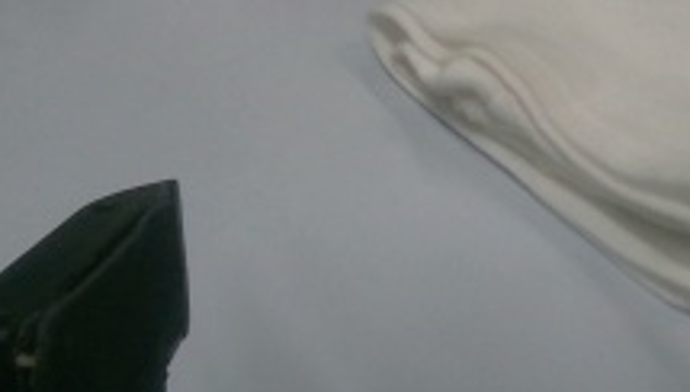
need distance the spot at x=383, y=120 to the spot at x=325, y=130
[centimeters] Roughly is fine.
2 cm

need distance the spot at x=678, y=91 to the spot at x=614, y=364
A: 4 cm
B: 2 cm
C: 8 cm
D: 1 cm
C: 8 cm

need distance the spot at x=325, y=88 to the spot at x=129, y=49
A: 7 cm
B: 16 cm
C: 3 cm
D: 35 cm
A: 7 cm

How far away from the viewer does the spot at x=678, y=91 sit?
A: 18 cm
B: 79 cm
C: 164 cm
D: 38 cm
A: 18 cm

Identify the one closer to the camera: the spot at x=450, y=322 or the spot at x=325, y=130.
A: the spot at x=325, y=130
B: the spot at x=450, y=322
B: the spot at x=450, y=322

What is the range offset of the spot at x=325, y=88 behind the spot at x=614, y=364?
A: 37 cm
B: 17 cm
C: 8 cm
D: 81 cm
C: 8 cm

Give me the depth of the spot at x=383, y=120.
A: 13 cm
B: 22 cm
B: 22 cm

